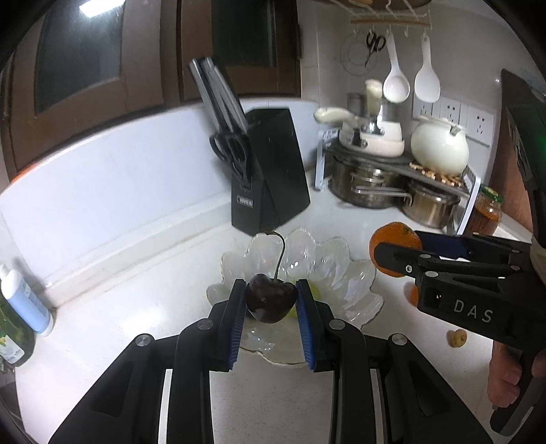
- From where the camera stands, is the point at 317,319 or the point at 228,197 closer?
- The point at 317,319.
- Along the optical axis, what's the offset from the point at 283,289 to the point at 381,293 in millimeters?
- 166 millimetres.
- Give the depth of the point at 258,370 relative to the camera. (in millimeters)
- 199 millimetres.
- Depth estimate for the point at 384,124, please. (in millimeters)
- 380 millimetres.
- Estimate the camera's range to the point at 230,204. (in millimeters)
- 444 millimetres.
- If you stretched a string from the point at 381,293 straight to the point at 228,197, how long would it be in millimeters?
- 350 millimetres.
